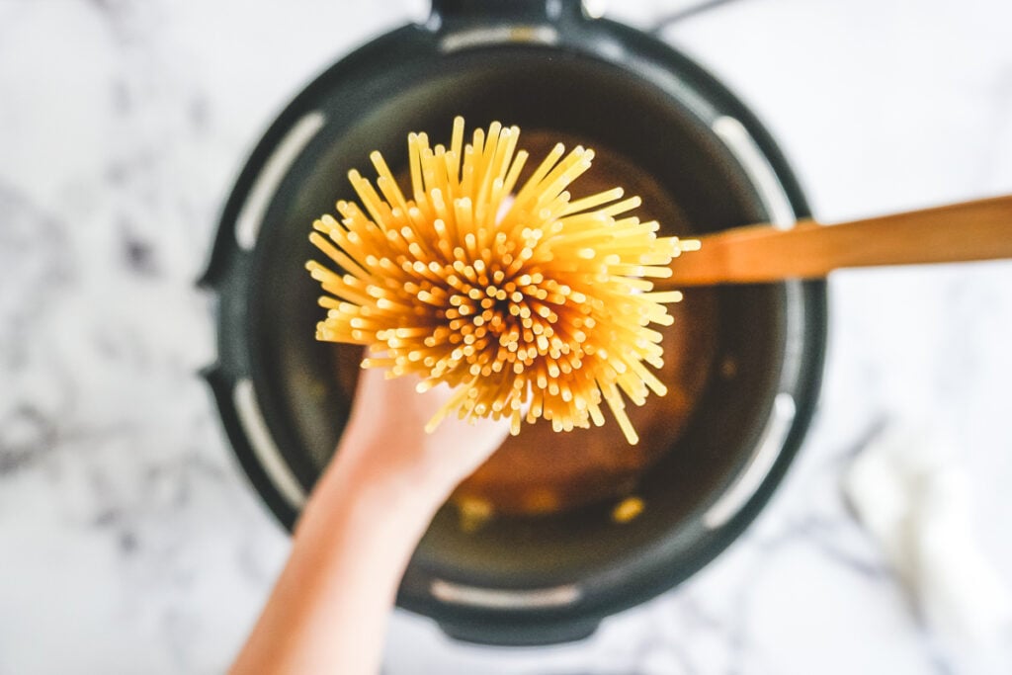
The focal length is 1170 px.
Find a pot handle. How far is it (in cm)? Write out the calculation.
Location: (519, 632)
Edge pixels: (445, 632), (596, 629)
Span in pixels = sqrt((596 - 445)^2 + (632 - 629)^2) = 151 px
Actual span ≈ 7.4 cm
Distance from the camera = focal length * actual span / span in pixels = 1170 * 7.4 / 151 = 57.3 cm
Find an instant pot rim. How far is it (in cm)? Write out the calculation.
Location: (240, 313)
Edge pixels: (219, 238), (806, 410)
Span in pixels = sqrt((806 - 219)^2 + (410 - 238)^2) = 612 px
Actual span ≈ 29.2 cm
Distance from the camera = focal length * actual span / span in pixels = 1170 * 29.2 / 612 = 55.8 cm
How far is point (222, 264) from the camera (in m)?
0.564
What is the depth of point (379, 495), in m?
0.522
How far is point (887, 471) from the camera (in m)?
0.685
